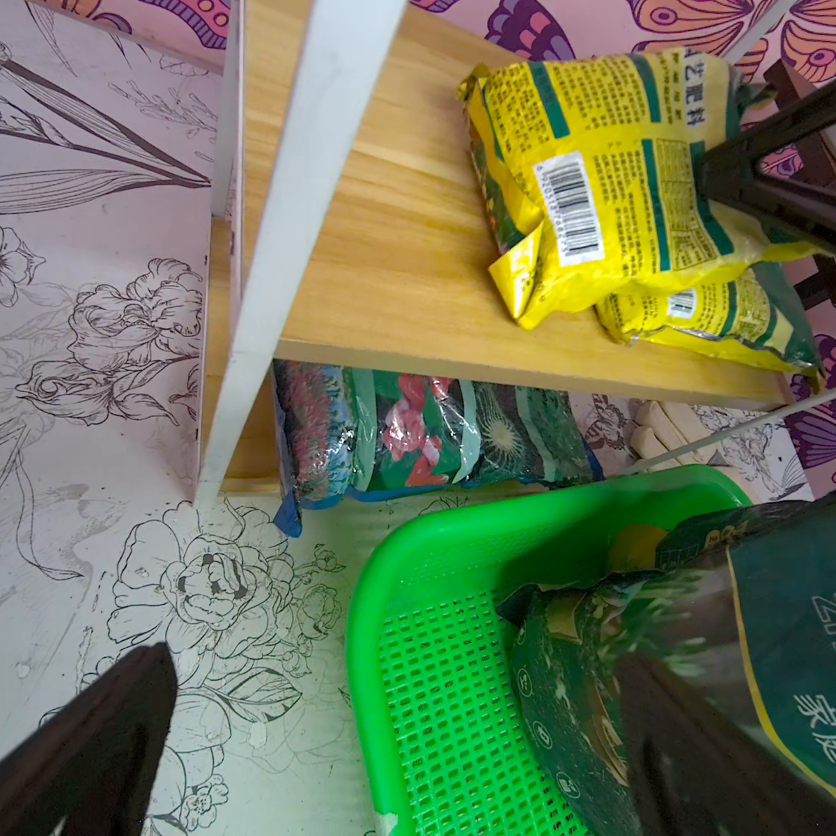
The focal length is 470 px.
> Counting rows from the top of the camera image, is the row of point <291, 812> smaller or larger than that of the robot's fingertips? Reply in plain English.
The row number is larger for point <291, 812>.
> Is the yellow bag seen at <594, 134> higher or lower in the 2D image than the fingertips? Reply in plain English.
The yellow bag seen at <594, 134> is higher in the 2D image.
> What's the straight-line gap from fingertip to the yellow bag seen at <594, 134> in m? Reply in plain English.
0.174 m.
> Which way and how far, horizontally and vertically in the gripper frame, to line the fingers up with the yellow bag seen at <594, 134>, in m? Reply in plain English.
It's 0.071 m right and 0.095 m up.
